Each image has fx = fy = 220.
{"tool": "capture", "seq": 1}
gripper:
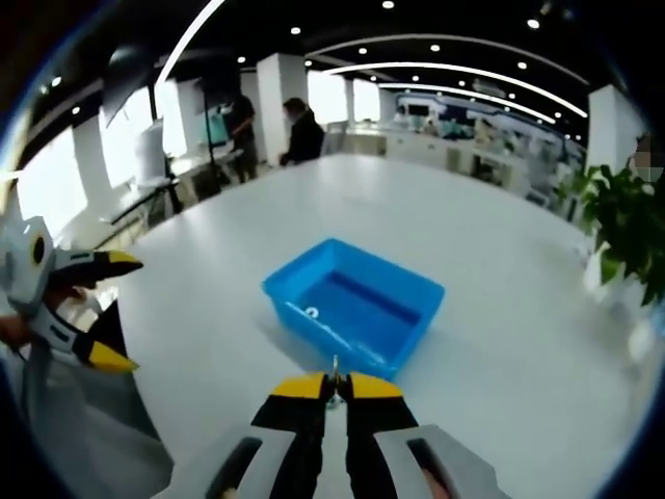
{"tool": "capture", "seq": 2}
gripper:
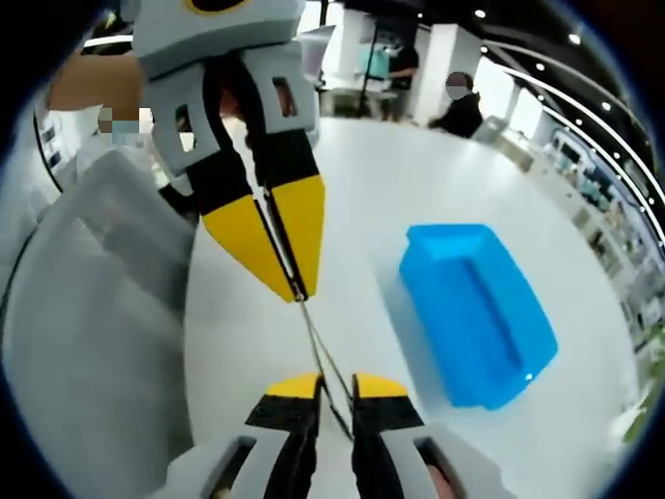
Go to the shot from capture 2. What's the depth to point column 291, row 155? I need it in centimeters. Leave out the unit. 7.7
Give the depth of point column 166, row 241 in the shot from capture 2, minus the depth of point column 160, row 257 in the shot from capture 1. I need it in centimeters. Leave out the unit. -20.0
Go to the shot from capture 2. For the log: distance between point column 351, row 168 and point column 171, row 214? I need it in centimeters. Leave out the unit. 29.7
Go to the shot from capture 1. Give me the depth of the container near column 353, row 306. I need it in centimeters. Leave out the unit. 27.8
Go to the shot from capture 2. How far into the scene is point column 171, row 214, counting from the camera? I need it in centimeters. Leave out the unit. 20.6
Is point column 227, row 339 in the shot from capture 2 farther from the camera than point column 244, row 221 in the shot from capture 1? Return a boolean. false
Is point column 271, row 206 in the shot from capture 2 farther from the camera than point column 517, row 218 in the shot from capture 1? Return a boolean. false
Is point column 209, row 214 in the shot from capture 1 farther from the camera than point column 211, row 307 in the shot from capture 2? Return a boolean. true
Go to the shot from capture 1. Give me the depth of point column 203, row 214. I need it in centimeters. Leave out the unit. 56.4
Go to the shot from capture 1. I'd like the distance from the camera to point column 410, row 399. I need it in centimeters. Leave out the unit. 17.9
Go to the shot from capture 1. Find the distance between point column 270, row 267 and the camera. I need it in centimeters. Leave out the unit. 35.0
